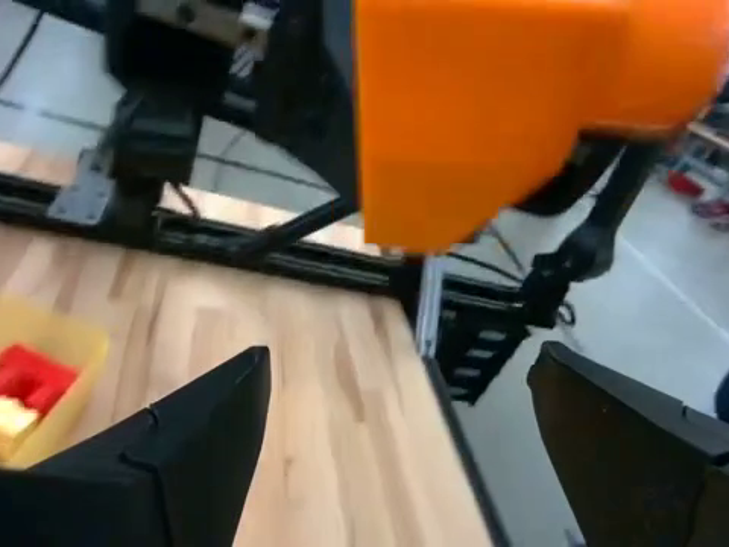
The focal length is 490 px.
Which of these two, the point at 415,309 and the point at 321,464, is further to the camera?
the point at 415,309

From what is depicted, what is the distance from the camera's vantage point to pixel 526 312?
774 mm

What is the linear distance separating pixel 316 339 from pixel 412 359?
0.407 ft

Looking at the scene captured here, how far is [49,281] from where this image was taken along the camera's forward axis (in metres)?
0.481

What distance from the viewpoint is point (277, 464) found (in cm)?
41.8

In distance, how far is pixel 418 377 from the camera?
0.581 metres

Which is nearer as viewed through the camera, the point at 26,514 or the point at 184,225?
the point at 26,514

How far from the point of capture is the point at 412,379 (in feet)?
1.886

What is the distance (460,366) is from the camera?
0.790 meters

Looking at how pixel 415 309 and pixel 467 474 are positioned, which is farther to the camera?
pixel 415 309

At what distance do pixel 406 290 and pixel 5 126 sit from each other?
88.31 inches

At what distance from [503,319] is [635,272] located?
337.9 cm

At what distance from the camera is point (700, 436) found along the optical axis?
0.213 ft

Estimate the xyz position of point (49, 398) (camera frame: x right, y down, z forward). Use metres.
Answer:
(-0.232, 0.092, 0.355)

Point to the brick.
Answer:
[520,107]

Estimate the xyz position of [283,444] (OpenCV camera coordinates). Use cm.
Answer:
(-7.3, 15.2, 43.6)

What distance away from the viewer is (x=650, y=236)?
4.401 metres

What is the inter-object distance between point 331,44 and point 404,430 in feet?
1.408
